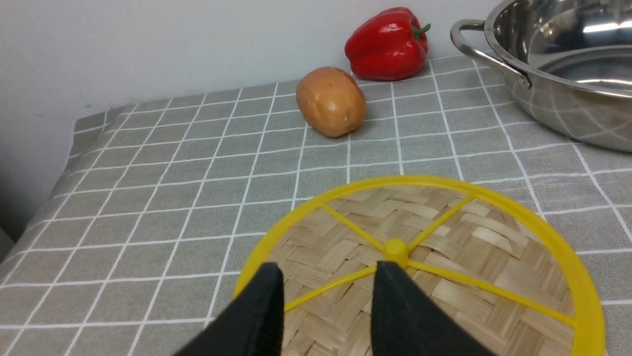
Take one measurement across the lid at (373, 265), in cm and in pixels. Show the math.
Real span ≈ 21.8 cm
Edges: (244, 265), (584, 265)
Span in the image = 584 - 244 = 340 px
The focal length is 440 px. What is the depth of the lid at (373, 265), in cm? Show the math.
Depth = focal length · real span / span in the image = 440 · 21.8 / 340 = 28.2 cm
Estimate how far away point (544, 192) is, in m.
0.332
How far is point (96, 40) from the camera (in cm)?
53.5
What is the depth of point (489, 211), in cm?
31.2
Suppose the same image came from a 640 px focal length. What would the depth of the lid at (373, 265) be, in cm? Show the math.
Depth = focal length · real span / span in the image = 640 · 21.8 / 340 = 41.0 cm
